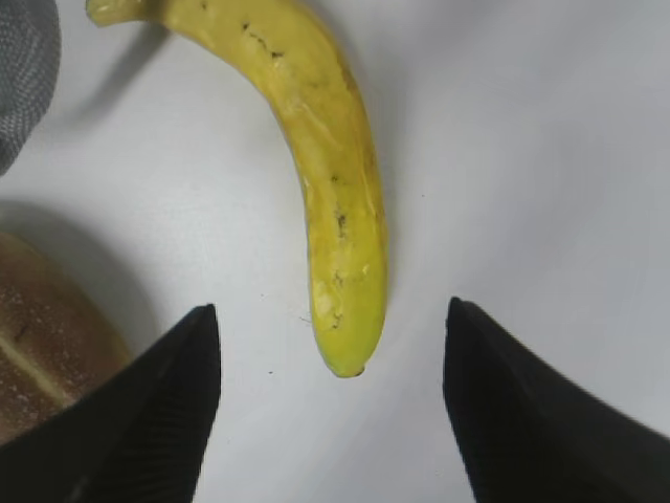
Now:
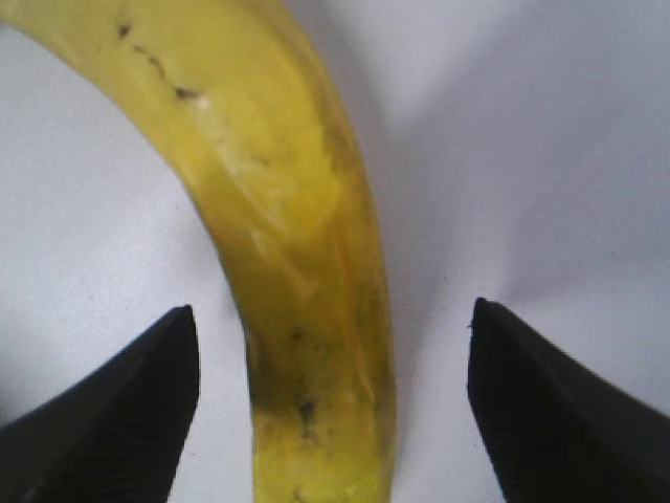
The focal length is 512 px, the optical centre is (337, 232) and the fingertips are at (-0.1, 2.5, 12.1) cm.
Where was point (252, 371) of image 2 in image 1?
[308, 205]
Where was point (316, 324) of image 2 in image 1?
[344, 171]
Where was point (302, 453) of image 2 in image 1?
[339, 247]
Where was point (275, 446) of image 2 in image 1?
[323, 248]
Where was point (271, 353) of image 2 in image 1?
[320, 190]
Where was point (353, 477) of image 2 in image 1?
[367, 259]
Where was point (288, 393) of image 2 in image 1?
[331, 211]
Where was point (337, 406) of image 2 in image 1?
[357, 217]
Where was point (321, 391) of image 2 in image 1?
[348, 208]
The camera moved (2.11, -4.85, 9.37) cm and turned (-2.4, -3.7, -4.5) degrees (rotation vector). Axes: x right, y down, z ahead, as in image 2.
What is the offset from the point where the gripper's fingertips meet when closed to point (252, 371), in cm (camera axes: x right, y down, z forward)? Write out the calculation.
Same point in image 1: (308, 205)
Lens distortion: small
With the camera's turn undone = (308, 205) rotated by (2.4, 3.7, 4.5) degrees = (344, 183)
Parallax in y = 183 - 371 = -188 px
Pixels from centre = 183 - 232 = -49 px
Depth = (focal length * move down - pixels from centre * move ahead) / parallax = (512 * (-4.85) - (-49) * 9.37) / (-188) = (-2483.2 - (-459.13)) / (-188) = -2024.07 / (-188) = 10.8 cm
Right of the camera = (x - centre x) * depth / focal length = (252 - 337) * 10.8 / 512 = -1.8 cm
Down from the camera = (y - centre y) * depth / focal length = (371 - 232) * 10.8 / 512 = 2.9 cm
Offset = (right, down, depth) - fingertips = (-1.8, 2.9, 10.8) - (-0.1, 2.5, 12.1) = (-1.7, 0.4, -1.3) cm
Would the fingertips close on that exact spot? yes
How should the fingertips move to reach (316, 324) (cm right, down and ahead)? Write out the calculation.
Same point in image 1: (344, 171)
Lens distortion: small
With the camera's turn undone = (344, 171) rotated by (2.4, 3.7, 4.5) degrees = (383, 151)
Parallax in y = 151 - 324 = -173 px
Pixels from centre = 151 - 232 = -81 px
Depth = (focal length * move down - pixels from centre * move ahead) / parallax = (512 * (-4.85) - (-81) * 9.37) / (-173) = (-2483.2 - (-758.97)) / (-173) = -1724.23 / (-173) = 10.0 cm
Right of the camera = (x - centre x) * depth / focal length = (316 - 337) * 10.0 / 512 = -0.4 cm
Down from the camera = (y - centre y) * depth / focal length = (324 - 232) * 10.0 / 512 = 1.8 cm
Offset = (right, down, depth) - fingertips = (-0.4, 1.8, 10.0) - (-0.1, 2.5, 12.1) = (-0.3, -0.7, -2.1) cm
Would the fingertips close on that exact spot? maybe
